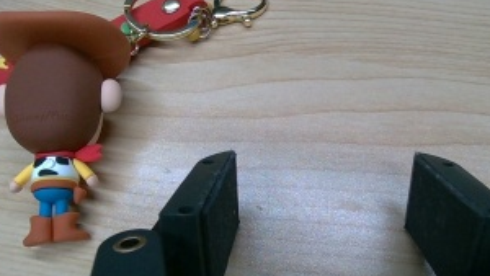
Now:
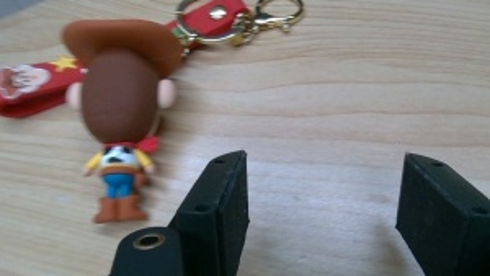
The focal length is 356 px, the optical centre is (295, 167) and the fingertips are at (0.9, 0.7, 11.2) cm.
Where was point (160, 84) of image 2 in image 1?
[103, 84]
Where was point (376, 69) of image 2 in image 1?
[345, 64]
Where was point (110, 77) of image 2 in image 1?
[41, 77]
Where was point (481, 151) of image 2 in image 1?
[457, 149]
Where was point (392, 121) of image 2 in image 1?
[363, 120]
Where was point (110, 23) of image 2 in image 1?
[39, 15]
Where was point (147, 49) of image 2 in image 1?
[87, 45]
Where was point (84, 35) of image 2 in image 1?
[7, 28]
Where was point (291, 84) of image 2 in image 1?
[254, 82]
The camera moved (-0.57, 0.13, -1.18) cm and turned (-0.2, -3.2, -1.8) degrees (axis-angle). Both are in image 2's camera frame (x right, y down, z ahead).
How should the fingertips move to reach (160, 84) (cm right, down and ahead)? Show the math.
Same point in image 1: (103, 84)
Lens distortion: small
With the camera's turn undone = (103, 84) rotated by (0.2, 3.2, 1.8) degrees = (130, 79)
Shift in x = 130 − 160 = -30 px
Pixels from centre = 130 − 295 = -165 px
Depth = (focal length × move right − pixels from centre × move ahead) ÷ shift = (356 × (-0.57) − (-165) × (-1.18)) ÷ (-30) = (-202.92 − 194.7) ÷ (-30) = -397.62 ÷ (-30) = 13.3 cm
Right of the camera = (x − centre x) × depth ÷ focal length = (160 − 295) × 13.3 ÷ 356 = -5.0 cm
Down from the camera = (y − centre y) × depth ÷ focal length = (84 − 167) × 13.3 ÷ 356 = -3.1 cm
From the fingertips = (right, down, depth) − fingertips = (-5.0, -3.1, 13.3) − (0.9, 0.7, 11.2) = (-5.9, -3.8, 2.1) cm
Between the fingers? no
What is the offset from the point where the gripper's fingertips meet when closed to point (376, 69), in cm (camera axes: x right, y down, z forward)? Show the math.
Same point in image 1: (345, 64)
Lens distortion: small
With the camera's turn undone = (345, 64) rotated by (0.2, 3.2, 1.8) degrees = (369, 64)
Shift in x = 369 − 376 = -7 px, too small to triangulate
Depth ≈ 15.0 cm
Right of the camera = (x − centre x) × depth ÷ focal length = (376 − 295) × 15.0 ÷ 356 = 3.4 cm
Down from the camera = (y − centre y) × depth ÷ focal length = (69 − 167) × 15.0 ÷ 356 = -4.1 cm
From the fingertips = (right, down, depth) − fingertips = (3.4, -4.1, 15.0) − (0.9, 0.7, 11.2) = (2.5, -4.8, 3.8) cm
Between the fingers? no
